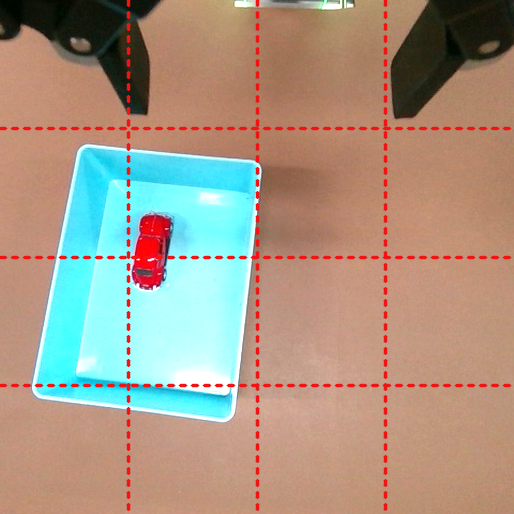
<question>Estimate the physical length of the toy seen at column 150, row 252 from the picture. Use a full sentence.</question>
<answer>In the real world, the longest dimension of the toy seen at column 150, row 252 is about 10.8cm.</answer>
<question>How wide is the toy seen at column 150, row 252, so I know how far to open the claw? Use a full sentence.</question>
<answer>To grasp the toy seen at column 150, row 252, the gripper must open about 4.6cm.</answer>
